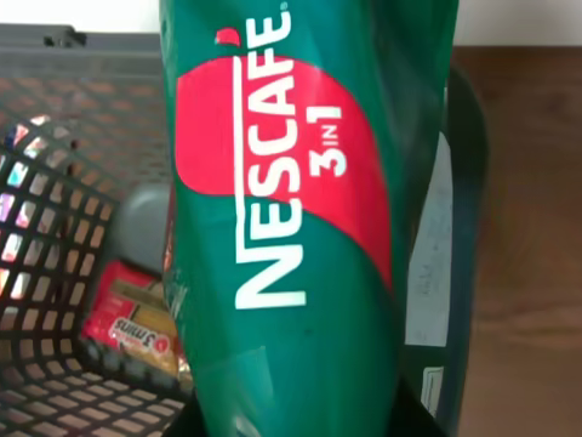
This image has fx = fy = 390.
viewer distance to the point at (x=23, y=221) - 16 inches
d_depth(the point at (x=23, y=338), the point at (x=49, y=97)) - 3 inches
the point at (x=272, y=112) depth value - 3 inches
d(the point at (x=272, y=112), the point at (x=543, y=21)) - 20 inches
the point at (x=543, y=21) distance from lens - 17 inches
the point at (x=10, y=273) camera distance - 16 inches
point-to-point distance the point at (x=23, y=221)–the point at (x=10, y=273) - 2 inches
